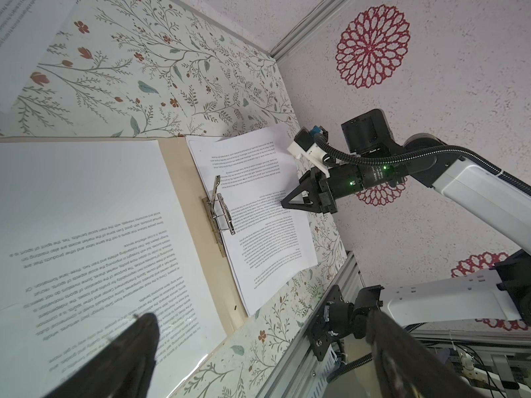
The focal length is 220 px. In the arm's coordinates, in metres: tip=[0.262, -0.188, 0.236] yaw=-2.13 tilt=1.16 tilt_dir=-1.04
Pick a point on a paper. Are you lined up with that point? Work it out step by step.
Paper: pixel (83, 254)
Spot straight below the gripper: (103, 326)
Error right in the picture: about -0.037 m
Error up in the picture: about 0.064 m
Picture right, in the arm's axes = (cos(yaw), sin(yaw)) = (cos(-2.13), sin(-2.13)) = (-0.531, -0.848)
Picture up, in the arm's axes = (-sin(yaw), cos(yaw)) = (0.848, -0.531)
Move = error right * picture right + error up * picture up = -0.037 * (-0.531, -0.848) + 0.064 * (0.848, -0.531) = (0.074, -0.003) m
New position = tip + move = (0.262, -0.188) + (0.074, -0.003) = (0.336, -0.191) m
Length of the move = sqrt(0.074^2 + (-0.003)^2) = 0.074 m
Lined up (within 0.02 m)? 0.074 >= 0.02, so no
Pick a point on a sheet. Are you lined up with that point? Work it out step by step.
Sheet: pixel (269, 247)
Spot straight below the gripper: (103, 326)
Error right in the picture: about 0.263 m
Error up in the picture: about 0.132 m
Picture right, in the arm's axes = (cos(yaw), sin(yaw)) = (cos(-2.13), sin(-2.13)) = (-0.531, -0.848)
Picture up, in the arm's axes = (-sin(yaw), cos(yaw)) = (0.848, -0.531)
Move = error right * picture right + error up * picture up = 0.263 * (-0.531, -0.848) + 0.132 * (0.848, -0.531) = (-0.028, -0.293) m
New position = tip + move = (0.262, -0.188) + (-0.028, -0.293) = (0.234, -0.481) m
Length of the move = sqrt((-0.028)^2 + (-0.293)^2) = 0.294 m
Lined up (within 0.02 m)? 0.294 >= 0.02, so no
